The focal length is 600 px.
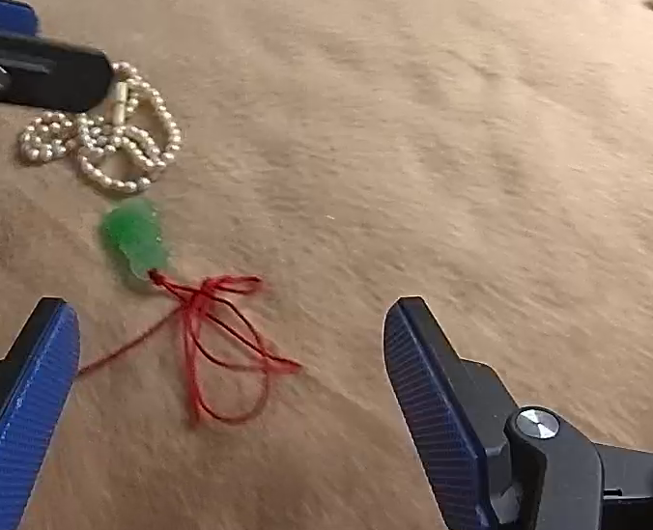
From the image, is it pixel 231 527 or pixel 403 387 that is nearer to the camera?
pixel 403 387

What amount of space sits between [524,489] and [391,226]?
0.120m

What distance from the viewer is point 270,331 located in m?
0.173

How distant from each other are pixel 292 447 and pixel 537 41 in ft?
0.604

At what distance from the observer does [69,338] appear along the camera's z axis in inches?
4.32

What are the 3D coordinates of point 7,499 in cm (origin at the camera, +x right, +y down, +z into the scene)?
(-4.4, 3.6, 7.3)

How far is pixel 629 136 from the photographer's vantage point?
20.4cm

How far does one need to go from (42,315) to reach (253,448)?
75mm

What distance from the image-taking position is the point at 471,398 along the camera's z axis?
91mm

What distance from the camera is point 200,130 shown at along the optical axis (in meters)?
0.205

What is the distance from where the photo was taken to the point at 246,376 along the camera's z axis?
0.167 metres

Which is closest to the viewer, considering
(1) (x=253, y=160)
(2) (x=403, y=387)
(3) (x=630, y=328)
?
(2) (x=403, y=387)

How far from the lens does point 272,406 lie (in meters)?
0.163

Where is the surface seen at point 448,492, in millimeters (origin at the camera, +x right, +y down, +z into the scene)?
(20, 36, 86)

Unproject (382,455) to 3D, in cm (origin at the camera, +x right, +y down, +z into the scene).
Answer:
(1.6, 5.2, 15.8)

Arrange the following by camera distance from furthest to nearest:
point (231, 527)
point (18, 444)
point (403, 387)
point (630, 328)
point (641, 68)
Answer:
point (641, 68) > point (630, 328) > point (231, 527) > point (403, 387) > point (18, 444)

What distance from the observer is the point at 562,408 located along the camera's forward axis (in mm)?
162

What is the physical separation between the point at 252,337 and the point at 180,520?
0.057 m

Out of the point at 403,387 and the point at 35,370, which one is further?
the point at 403,387

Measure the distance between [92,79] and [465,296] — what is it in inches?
4.98

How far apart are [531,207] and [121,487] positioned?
0.153 m

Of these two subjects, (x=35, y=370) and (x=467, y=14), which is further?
(x=467, y=14)

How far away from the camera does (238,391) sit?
0.165 metres
